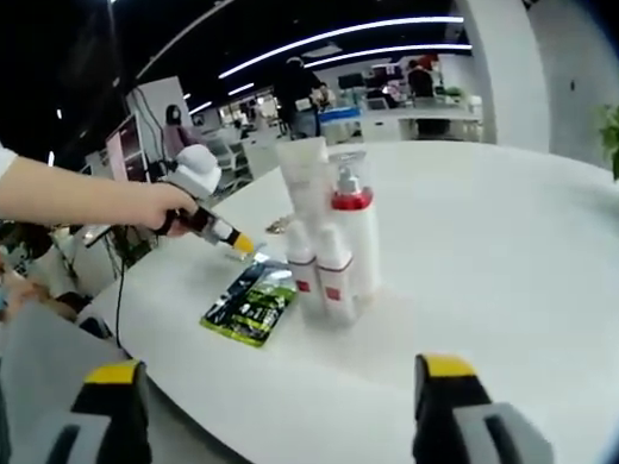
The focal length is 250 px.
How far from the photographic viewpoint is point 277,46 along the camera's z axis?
3909mm

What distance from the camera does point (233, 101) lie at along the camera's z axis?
4538 mm

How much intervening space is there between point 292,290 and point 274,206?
336 millimetres

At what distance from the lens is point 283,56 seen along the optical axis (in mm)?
4151

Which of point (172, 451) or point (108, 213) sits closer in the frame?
point (172, 451)

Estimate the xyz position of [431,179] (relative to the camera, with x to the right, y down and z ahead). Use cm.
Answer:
(31.6, -13.9, 57.9)

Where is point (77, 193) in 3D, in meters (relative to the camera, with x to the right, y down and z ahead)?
(-0.272, -0.054, 0.199)

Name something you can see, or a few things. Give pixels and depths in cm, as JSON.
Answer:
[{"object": "tall white tube", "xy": [304, 187], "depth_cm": 25.6}, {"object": "green sachet", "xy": [252, 305], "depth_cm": 31.4}, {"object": "red-collared pump bottle", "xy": [356, 243], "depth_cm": 24.7}]

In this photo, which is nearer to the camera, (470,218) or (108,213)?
(108,213)

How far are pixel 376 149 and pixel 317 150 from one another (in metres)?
0.825

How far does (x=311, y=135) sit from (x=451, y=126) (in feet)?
5.861

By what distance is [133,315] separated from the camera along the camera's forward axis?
34.0 centimetres

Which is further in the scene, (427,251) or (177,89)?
(177,89)

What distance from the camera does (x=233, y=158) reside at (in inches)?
127.30

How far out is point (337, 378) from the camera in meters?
0.203

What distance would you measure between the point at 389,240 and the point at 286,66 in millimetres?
2325

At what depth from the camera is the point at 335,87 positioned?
4.749m

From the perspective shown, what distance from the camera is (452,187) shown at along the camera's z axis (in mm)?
514
